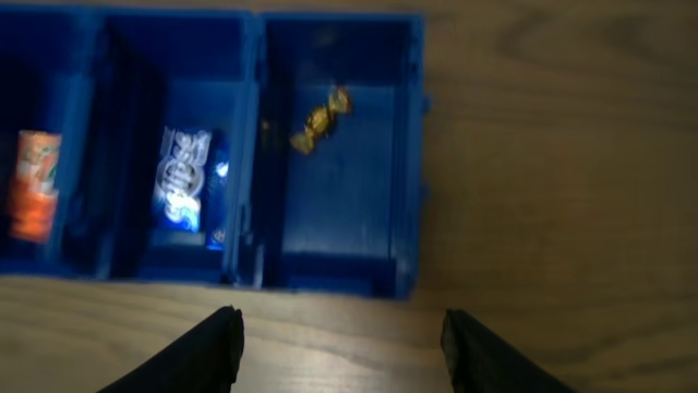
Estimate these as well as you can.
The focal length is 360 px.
Q: If the blue mint pack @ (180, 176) tows the gold-wrapped candy @ (321, 120) behind it, which way is the pair heading in the image, right or left?
A: left
Q: If paper is unrolled rightward across the image from beyond both, which of the blue mint pack or the gold-wrapped candy @ (321, 120) vanishes under it second?
A: the gold-wrapped candy
